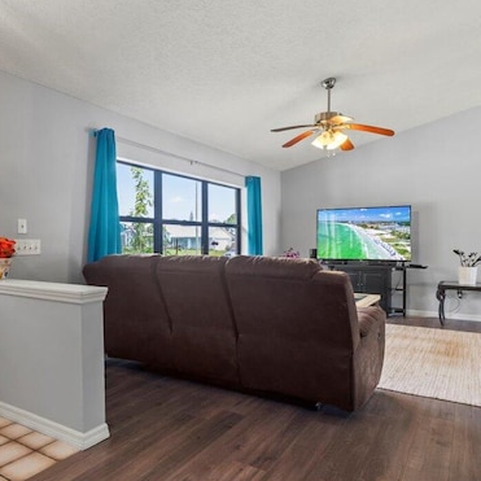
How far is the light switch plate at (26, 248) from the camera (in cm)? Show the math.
Opposite edges: (15, 247), (41, 247)
True span: about 20.4 cm
Apparent span = 41 - 15 = 26 px
Focal length: about 400 px
Depth = focal length * true span / apparent span = 400 * 20.4 / 26 = 313.8 cm
